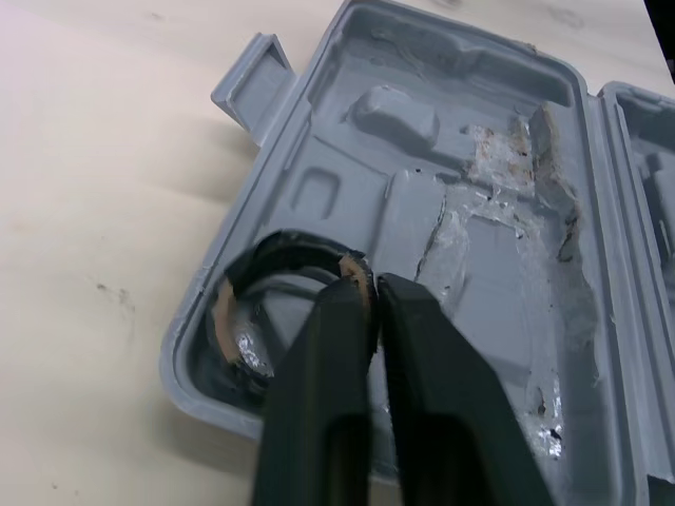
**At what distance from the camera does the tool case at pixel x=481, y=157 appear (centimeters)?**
17 cm

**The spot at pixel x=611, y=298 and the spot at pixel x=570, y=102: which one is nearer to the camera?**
the spot at pixel x=611, y=298

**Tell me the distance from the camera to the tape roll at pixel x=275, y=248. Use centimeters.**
11 cm

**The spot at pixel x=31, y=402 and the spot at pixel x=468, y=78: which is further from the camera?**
the spot at pixel x=468, y=78

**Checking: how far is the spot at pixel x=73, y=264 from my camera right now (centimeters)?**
13 cm

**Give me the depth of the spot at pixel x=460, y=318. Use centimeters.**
12 cm

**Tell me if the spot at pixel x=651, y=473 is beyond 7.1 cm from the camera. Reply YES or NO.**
YES

